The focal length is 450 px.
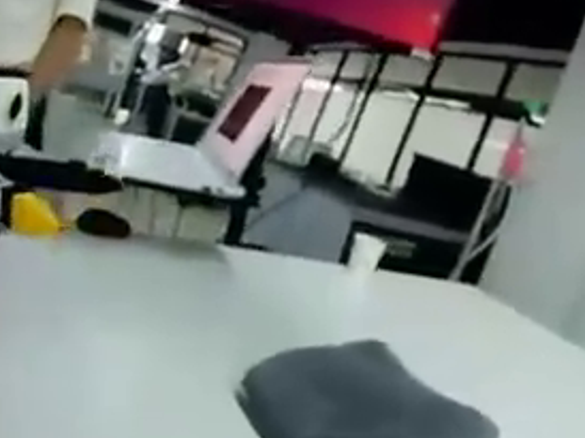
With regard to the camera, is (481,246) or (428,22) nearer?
(428,22)

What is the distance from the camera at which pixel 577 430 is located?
471mm

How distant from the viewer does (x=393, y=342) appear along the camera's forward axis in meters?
0.653

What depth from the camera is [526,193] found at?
114.25 inches

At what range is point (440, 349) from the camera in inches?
26.65

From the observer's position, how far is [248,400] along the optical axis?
401mm

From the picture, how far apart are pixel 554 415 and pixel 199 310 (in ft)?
1.692

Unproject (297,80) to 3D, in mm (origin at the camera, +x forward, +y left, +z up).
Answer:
(733, 3, 230)

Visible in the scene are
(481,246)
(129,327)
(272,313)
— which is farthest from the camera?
(481,246)

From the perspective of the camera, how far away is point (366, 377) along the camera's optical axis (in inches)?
16.18

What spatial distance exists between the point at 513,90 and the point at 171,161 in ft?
12.277

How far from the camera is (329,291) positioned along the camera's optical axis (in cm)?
81.1

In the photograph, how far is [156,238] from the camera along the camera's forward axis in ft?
2.639

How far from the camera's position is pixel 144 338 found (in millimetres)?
468

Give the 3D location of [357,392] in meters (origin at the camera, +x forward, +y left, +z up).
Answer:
(0.385, -0.053, -0.157)

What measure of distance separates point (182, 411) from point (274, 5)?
26.71 inches

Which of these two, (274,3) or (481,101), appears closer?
(274,3)

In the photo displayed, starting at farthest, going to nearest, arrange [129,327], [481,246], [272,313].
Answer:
[481,246]
[272,313]
[129,327]

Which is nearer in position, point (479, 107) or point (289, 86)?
point (289, 86)

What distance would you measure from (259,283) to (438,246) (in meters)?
2.390

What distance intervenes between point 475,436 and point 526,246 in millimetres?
2865

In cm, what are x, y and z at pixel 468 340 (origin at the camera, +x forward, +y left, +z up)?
(75.6, -31.8, -22.7)

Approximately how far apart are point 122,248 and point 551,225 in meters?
2.816
